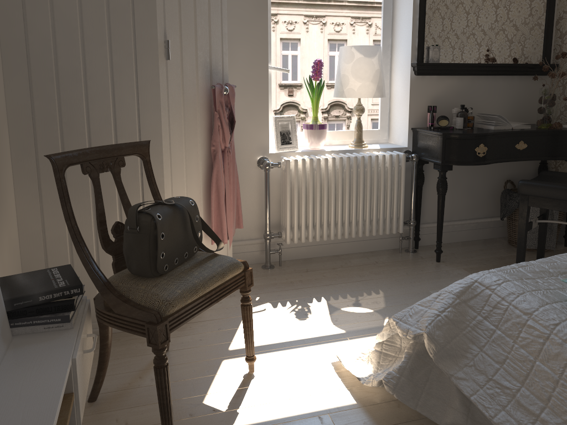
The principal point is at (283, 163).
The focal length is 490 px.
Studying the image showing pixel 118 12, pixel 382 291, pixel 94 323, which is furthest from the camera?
pixel 382 291

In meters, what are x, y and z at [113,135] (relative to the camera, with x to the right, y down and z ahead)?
(-0.73, -0.12, 2.11)

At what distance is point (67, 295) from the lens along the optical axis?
1393 mm

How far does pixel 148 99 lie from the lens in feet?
6.97

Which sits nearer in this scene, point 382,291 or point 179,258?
point 179,258

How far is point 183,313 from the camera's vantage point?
5.06ft

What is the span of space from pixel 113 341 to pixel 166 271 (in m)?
0.75

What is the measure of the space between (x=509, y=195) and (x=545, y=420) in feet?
7.50

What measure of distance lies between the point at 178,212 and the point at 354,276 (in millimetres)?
1480

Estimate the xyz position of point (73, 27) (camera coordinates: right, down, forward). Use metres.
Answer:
(-0.86, -0.56, 2.00)

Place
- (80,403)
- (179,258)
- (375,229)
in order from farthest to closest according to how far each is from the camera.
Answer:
(375,229) → (179,258) → (80,403)

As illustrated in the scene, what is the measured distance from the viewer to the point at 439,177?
9.81 ft

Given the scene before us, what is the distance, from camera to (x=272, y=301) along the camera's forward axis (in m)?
2.53

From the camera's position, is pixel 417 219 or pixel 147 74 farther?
pixel 417 219

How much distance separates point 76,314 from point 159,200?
0.63 meters

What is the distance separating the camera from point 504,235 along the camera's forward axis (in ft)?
11.7

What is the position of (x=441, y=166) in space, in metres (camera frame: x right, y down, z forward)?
(0.95, 0.02, 2.94)

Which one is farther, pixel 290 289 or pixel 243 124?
pixel 243 124

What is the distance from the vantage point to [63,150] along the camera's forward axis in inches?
81.4

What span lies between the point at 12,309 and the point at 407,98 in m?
2.58

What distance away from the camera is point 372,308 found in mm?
2455

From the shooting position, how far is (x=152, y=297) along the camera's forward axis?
1.50 m

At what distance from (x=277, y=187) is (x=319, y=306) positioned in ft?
2.75
